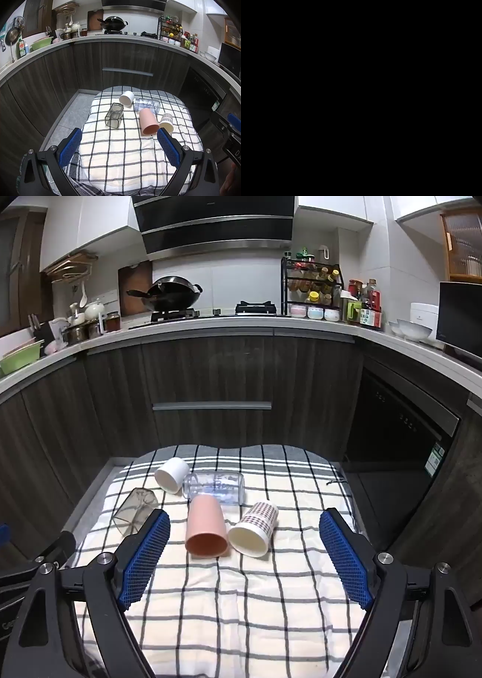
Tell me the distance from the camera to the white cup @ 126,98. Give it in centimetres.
That's 45.2 centimeters.

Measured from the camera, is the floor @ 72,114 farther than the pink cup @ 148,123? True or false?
True.

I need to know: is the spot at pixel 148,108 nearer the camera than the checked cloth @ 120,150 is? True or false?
False.

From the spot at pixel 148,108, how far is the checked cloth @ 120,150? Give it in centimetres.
Around 22.3 centimeters.

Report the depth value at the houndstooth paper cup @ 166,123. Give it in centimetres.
The camera is 32.8 centimeters from the houndstooth paper cup @ 166,123.

